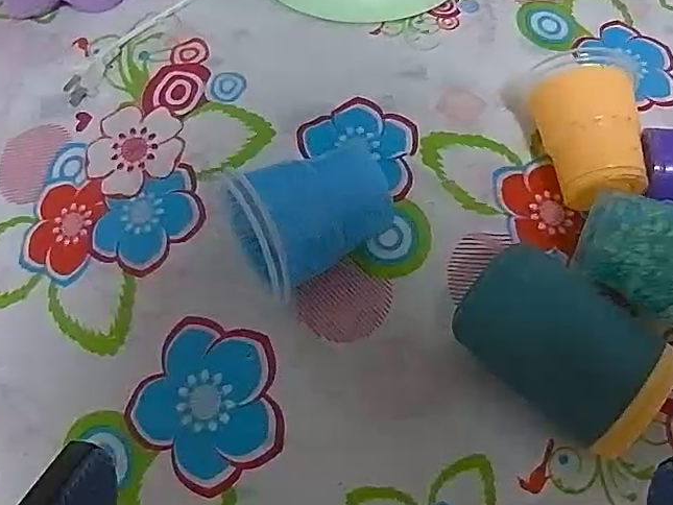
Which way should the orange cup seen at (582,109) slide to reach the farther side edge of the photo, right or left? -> left
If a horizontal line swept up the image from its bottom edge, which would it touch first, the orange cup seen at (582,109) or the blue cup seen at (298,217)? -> the blue cup
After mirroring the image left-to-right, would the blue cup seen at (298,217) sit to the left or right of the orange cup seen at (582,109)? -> right
